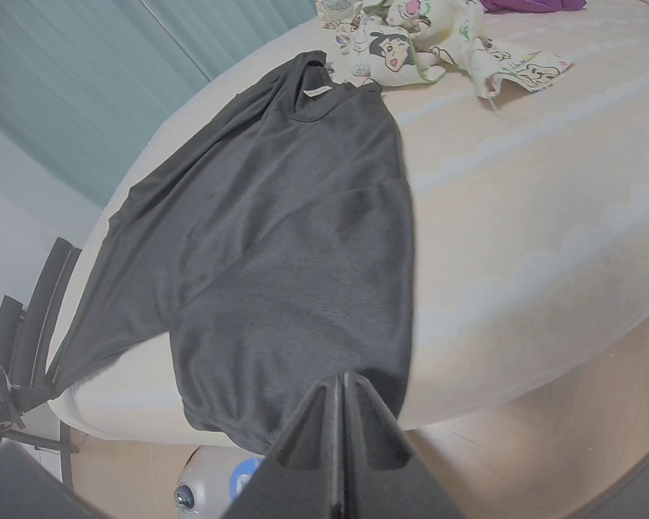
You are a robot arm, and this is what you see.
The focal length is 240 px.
Measured from the camera, pixel (390, 111) is 18.2 cm away.
Subtracting the depth of pixel (483, 363) from that of pixel (214, 416) gives 2.9 cm.
Between pixel (178, 98) and pixel (241, 377), the greater distance from the camera belongs to pixel (178, 98).
The z-distance from the camera to pixel (354, 336) is 10.2 cm.
Pixel (227, 139) sits 28.8 cm from the camera.
The straight-line distance between pixel (178, 98) and pixel (390, 111) is 181.5 cm.
